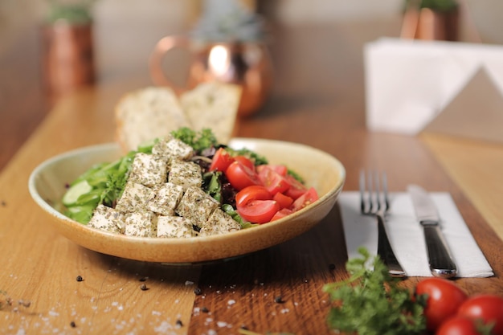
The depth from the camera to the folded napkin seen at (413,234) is 32 in.
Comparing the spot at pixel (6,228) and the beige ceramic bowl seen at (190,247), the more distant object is the spot at pixel (6,228).
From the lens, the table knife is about 31 in away.
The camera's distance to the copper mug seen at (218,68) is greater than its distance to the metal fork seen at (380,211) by 13 in.
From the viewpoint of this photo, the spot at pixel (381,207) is 34 in away.
